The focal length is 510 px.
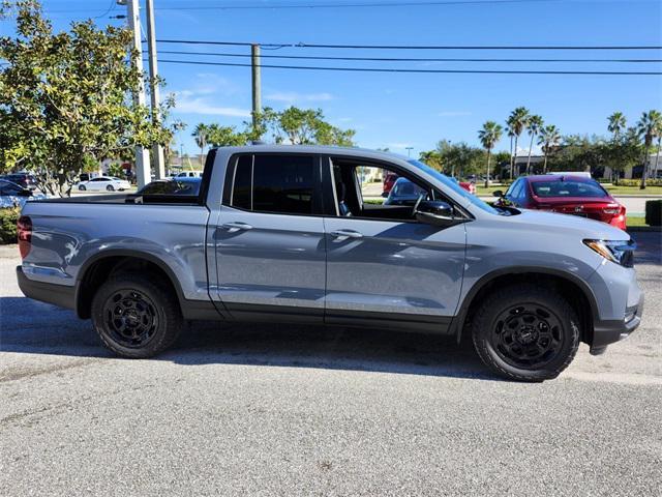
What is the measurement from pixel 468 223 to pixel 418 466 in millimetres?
1838

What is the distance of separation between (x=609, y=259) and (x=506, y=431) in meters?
1.54

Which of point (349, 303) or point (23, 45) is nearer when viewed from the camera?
point (349, 303)

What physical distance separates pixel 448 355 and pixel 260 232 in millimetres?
2047

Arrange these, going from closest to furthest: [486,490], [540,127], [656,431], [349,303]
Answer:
[486,490]
[656,431]
[349,303]
[540,127]

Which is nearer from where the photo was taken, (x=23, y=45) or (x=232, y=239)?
(x=232, y=239)

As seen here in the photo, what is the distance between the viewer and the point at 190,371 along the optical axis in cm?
423

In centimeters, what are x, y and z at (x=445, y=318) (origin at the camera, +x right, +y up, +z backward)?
(89, -54, -396)

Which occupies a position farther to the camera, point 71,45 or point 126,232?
point 71,45

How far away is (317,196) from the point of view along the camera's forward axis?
411cm

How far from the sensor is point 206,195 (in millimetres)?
4270

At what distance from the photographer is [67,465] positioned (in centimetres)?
286

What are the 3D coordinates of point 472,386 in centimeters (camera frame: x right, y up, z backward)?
(109, -107, -393)

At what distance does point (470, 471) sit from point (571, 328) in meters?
1.61

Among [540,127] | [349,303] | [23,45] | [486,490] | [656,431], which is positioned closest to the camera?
[486,490]

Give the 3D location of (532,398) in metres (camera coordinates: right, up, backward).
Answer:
(1.48, -1.10, -3.74)

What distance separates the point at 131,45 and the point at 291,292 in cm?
1039

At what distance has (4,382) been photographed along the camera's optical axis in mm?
4016

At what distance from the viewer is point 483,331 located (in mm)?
3953

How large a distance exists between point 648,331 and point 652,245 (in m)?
6.81

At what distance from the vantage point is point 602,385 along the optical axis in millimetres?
3992

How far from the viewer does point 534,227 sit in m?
3.83

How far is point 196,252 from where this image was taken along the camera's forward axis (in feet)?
13.7
